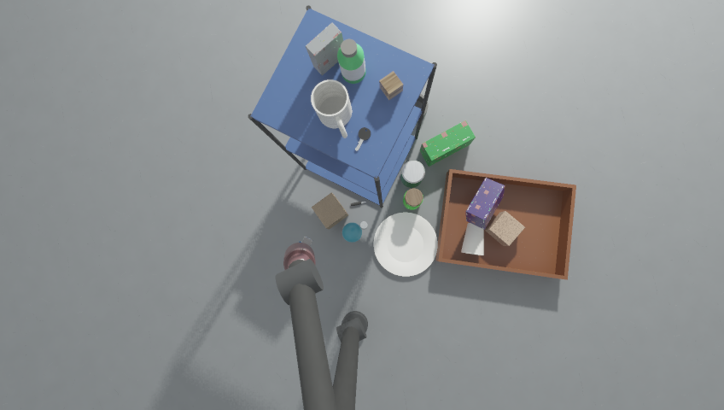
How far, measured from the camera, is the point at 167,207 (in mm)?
1469

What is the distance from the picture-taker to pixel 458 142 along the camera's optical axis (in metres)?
1.326

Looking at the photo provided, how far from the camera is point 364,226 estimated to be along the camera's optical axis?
141.5 cm

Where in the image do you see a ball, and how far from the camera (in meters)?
[352, 232], 1.351 meters

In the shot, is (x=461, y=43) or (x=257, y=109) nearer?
(x=257, y=109)

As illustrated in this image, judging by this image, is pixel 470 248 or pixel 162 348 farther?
pixel 162 348

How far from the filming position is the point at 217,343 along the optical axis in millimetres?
1409

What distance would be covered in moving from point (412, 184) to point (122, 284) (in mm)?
1065

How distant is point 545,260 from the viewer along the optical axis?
136.5 cm

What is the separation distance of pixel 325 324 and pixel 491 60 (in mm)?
1073

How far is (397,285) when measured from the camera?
139.0cm

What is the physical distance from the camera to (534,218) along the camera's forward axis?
138.1cm

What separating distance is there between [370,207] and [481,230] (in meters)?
0.373

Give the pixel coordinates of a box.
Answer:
(446, 143)

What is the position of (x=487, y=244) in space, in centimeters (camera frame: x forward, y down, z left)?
(138.2, 13.2, -42.0)

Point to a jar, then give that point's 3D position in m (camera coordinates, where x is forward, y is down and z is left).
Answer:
(412, 199), at (1.312, -0.018, -0.161)

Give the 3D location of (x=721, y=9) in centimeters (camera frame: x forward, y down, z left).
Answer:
(141.5, -66.6, -122.8)

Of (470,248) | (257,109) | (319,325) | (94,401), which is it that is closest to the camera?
(319,325)

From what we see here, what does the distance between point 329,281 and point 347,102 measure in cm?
77.5

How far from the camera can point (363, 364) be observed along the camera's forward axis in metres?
1.372
